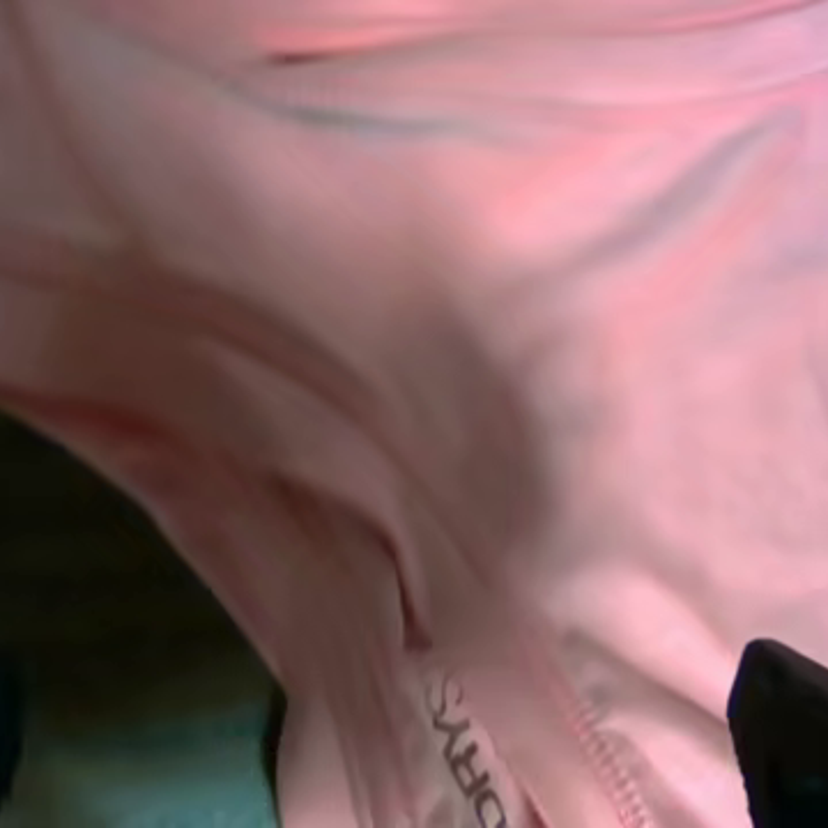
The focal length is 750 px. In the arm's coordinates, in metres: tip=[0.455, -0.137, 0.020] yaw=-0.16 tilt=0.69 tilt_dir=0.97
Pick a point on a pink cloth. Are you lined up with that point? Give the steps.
Pink cloth: pixel (546, 309)
Going straight down, the gripper lands at: (306, 651)
Offset right in the image ≈ 0.043 m
Offset up in the image ≈ 0.060 m
Image right, in the arm's axes = (cos(yaw), sin(yaw)) = (cos(-0.16), sin(-0.16)) = (0.987, -0.159)
Image up, in the arm's axes = (-sin(yaw), cos(yaw)) = (0.159, 0.987)
Move = offset right * image right + offset up * image up = 0.043 * (0.987, -0.159) + 0.060 * (0.159, 0.987) = (0.052, 0.052) m
Goal = tip + move = (0.455, -0.137) + (0.052, 0.052) = (0.507, -0.085) m
Length of the move = sqrt(0.052^2 + 0.052^2) = 0.074 m
Lined up (within 0.02 m)? 0.074 >= 0.02, so no
